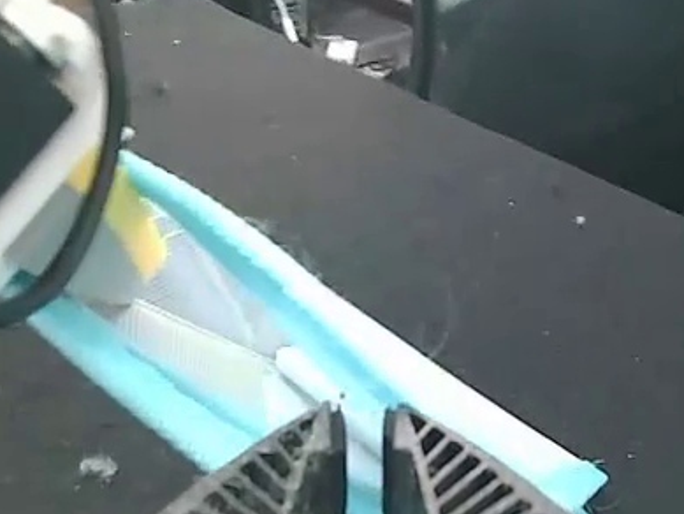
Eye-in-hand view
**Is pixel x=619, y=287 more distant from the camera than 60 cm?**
nope

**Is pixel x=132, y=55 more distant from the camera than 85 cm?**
nope

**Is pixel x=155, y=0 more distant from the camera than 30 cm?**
yep

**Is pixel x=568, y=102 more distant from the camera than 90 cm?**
nope

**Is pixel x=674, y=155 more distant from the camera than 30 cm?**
yep

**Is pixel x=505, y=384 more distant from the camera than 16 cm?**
yep

